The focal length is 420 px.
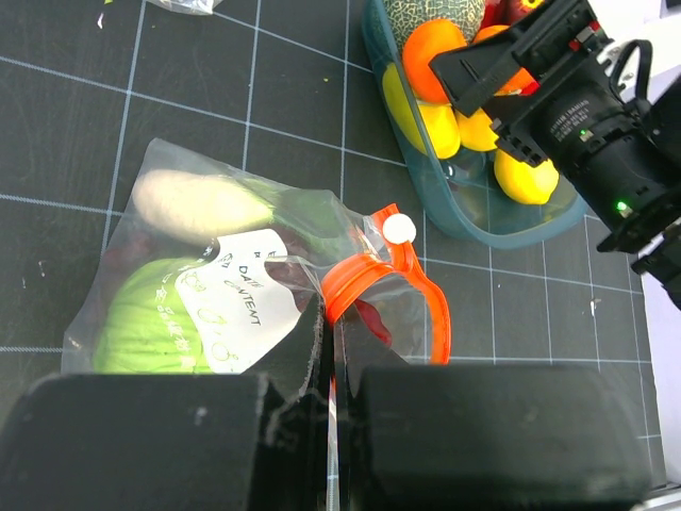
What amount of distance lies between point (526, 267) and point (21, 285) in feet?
1.767

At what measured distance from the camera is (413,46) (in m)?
0.384

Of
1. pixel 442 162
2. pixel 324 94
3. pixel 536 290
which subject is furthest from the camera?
pixel 536 290

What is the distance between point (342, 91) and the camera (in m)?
0.460

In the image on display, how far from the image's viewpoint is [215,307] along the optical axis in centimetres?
23.7

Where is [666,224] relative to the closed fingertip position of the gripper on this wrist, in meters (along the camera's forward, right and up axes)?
(0.113, 0.209, 0.040)

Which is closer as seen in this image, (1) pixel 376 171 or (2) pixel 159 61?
(2) pixel 159 61

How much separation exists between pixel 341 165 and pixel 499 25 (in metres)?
0.251

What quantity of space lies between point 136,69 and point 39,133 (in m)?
0.097

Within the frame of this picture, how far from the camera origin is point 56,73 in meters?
0.330

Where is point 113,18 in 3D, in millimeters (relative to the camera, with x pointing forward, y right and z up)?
(358, -198, 207)

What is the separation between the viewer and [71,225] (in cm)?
31.7

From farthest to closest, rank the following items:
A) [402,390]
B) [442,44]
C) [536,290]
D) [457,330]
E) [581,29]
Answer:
1. [536,290]
2. [457,330]
3. [442,44]
4. [581,29]
5. [402,390]

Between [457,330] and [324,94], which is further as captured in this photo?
[457,330]

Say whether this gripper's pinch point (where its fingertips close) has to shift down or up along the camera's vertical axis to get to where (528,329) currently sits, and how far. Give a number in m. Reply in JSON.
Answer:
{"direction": "down", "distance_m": 0.074}

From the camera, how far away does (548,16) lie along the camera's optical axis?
0.893 ft

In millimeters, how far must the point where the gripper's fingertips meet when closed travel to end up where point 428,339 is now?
325

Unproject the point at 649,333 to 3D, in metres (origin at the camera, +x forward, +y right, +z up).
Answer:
(0.665, 0.496, -0.122)

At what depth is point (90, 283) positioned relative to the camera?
31.6 cm

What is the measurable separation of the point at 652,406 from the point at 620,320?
14.1 centimetres

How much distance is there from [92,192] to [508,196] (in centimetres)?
48.1

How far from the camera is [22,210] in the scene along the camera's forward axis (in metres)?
0.304

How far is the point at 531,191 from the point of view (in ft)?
1.663

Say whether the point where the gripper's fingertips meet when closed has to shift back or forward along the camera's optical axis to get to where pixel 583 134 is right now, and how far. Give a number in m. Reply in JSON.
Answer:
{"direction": "forward", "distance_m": 0.131}

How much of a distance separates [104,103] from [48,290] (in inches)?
6.20

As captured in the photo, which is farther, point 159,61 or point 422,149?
point 422,149

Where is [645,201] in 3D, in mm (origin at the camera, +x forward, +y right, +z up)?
(252, 185, 34)
